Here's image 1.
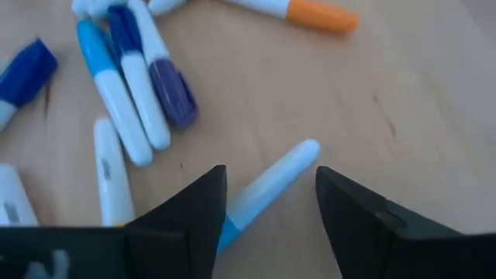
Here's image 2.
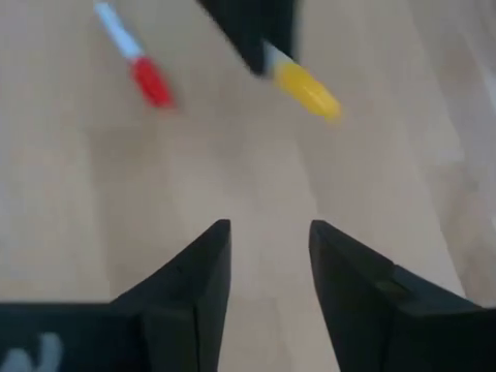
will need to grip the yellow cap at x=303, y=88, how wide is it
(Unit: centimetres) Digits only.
1.1

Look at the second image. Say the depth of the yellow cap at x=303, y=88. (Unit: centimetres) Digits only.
14.0

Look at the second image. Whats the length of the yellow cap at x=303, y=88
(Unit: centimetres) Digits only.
3.6

